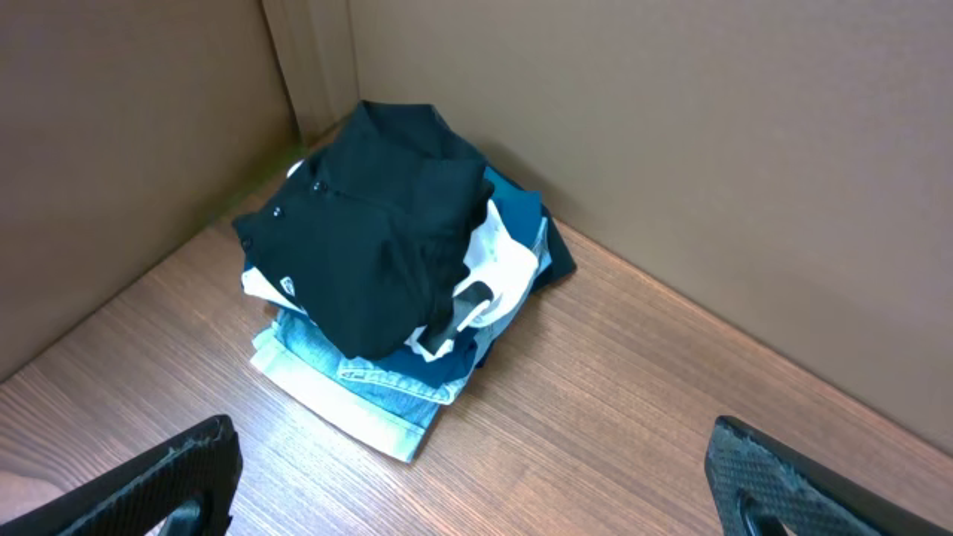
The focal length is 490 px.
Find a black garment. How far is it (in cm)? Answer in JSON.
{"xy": [355, 240], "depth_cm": 38.7}
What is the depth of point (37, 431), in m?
0.46
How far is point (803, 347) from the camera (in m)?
0.54
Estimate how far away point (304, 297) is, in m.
0.40
